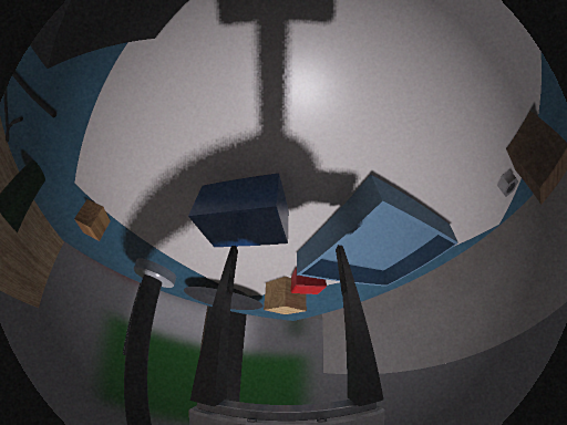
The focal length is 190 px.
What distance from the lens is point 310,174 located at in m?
0.127

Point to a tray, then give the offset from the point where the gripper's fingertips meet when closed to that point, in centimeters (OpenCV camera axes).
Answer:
(378,239), offset (9.8, 0.4, 5.4)

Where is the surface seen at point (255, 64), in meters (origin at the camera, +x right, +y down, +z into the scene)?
(-0.014, -0.074, 0.074)

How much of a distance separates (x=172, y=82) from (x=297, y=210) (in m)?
0.131

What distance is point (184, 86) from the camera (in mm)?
80

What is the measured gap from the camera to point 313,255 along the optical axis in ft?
0.560

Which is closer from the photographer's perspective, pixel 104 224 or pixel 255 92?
pixel 255 92

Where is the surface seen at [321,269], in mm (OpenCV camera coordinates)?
(43, 64, 205)

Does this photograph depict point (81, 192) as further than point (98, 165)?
Yes

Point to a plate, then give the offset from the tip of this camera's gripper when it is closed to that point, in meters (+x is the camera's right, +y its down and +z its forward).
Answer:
[209,298], offset (-0.170, 0.171, 0.251)

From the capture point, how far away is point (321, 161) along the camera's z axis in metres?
0.119

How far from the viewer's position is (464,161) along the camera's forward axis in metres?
0.101

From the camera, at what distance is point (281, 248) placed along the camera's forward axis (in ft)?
0.667

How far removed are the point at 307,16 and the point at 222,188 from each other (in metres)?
0.118

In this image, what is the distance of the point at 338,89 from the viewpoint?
82 mm

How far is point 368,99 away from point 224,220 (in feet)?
0.370

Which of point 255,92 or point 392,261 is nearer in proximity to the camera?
point 255,92

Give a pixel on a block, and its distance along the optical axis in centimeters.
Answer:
[243,211], 10.9 centimeters

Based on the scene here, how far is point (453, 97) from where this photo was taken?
0.069 meters

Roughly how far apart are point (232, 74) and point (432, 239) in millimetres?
256
